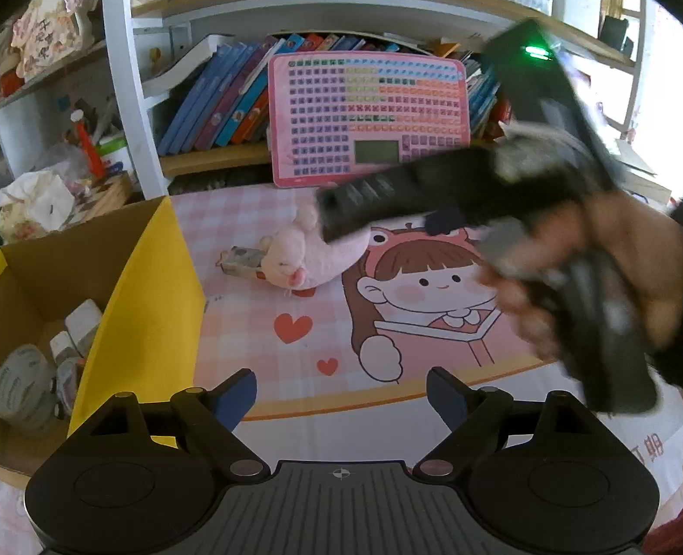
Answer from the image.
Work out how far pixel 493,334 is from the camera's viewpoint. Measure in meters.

approx. 0.273 m

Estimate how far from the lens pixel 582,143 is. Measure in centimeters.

approx. 9.2 cm

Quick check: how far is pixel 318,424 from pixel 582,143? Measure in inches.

approx. 9.0 in

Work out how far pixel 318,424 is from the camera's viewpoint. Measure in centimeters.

approx. 21.4 cm

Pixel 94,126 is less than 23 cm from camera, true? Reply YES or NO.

NO

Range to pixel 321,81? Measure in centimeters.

approx. 42.8 cm

